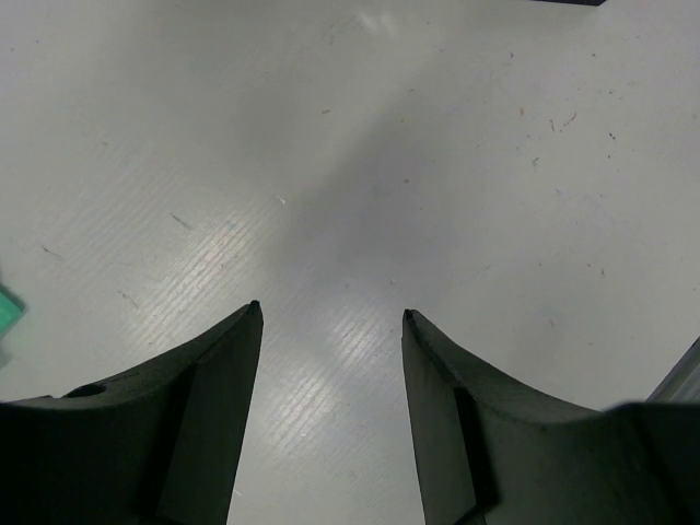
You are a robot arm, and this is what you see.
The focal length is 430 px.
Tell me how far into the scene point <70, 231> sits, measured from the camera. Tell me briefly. 28.3 cm or so.
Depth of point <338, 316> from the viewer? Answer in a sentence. It's 31.5 cm away.
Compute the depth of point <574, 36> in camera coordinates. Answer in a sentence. It's about 32.0 cm away.
